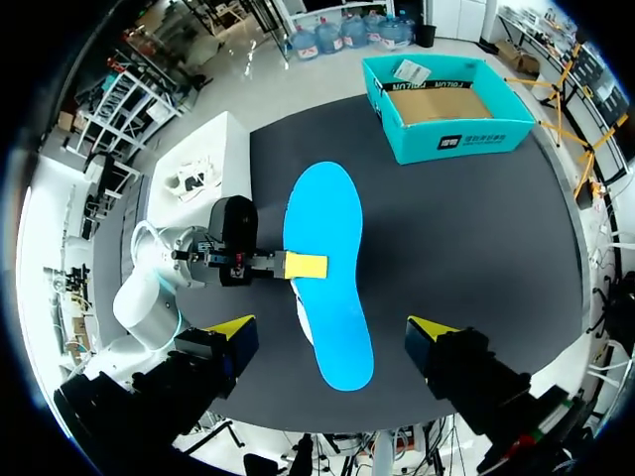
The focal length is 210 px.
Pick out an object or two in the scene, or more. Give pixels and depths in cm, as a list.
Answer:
- insole (328, 249): 21.2 cm

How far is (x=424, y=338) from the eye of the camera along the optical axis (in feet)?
0.270

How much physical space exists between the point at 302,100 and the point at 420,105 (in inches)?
59.59

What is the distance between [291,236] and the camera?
225 millimetres

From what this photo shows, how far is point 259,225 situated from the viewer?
537 mm

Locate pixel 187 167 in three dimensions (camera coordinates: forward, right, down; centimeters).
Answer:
(52.5, -47.4, -25.1)

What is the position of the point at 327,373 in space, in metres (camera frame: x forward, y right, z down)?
(0.193, -0.005, 0.139)

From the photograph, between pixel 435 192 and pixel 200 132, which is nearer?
pixel 435 192

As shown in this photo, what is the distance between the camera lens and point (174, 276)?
0.761 feet

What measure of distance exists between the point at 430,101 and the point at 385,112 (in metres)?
0.232

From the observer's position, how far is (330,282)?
8.07 inches

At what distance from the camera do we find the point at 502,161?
0.415 meters

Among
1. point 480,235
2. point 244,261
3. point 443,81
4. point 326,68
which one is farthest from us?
point 326,68

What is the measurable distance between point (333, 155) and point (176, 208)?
23.96 inches

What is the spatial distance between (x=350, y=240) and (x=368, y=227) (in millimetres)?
274

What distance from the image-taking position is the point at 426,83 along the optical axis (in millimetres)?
467

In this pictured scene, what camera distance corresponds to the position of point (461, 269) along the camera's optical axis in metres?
0.413

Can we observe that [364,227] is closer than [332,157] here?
Yes
